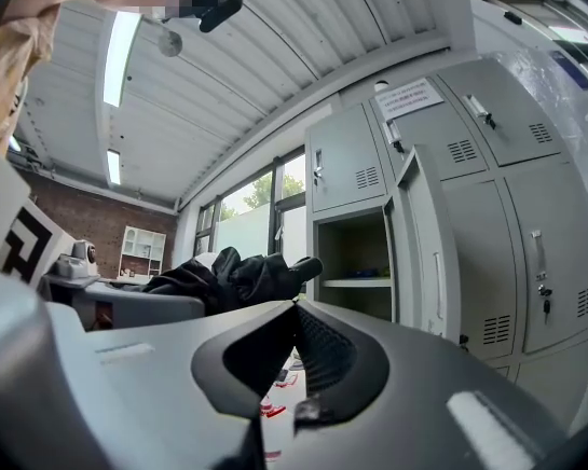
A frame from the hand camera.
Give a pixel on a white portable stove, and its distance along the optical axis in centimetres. White portable stove not visible
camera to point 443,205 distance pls 15.9 centimeters
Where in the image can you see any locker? 358,272
